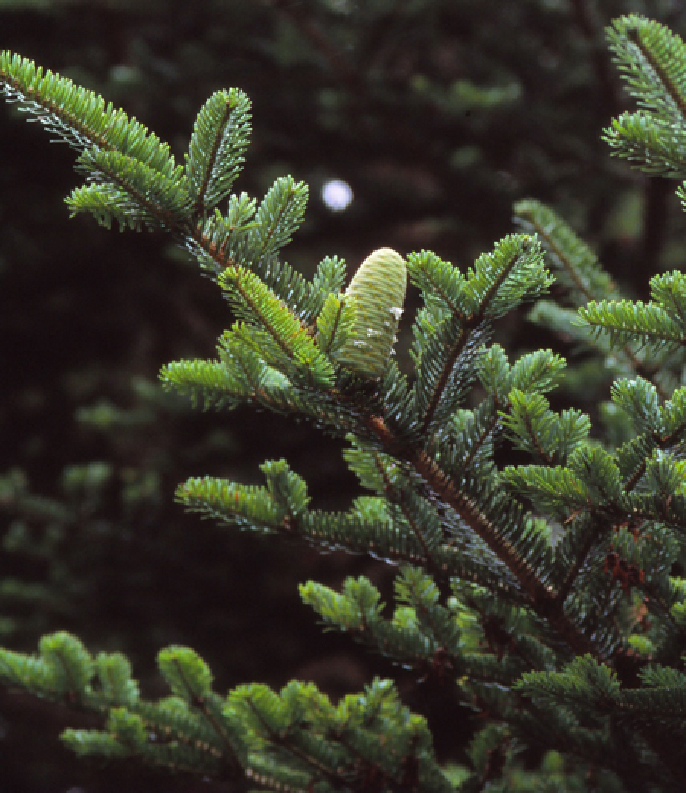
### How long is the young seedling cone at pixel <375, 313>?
90 millimeters

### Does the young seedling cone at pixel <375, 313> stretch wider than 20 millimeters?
yes

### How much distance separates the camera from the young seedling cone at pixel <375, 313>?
738 millimeters

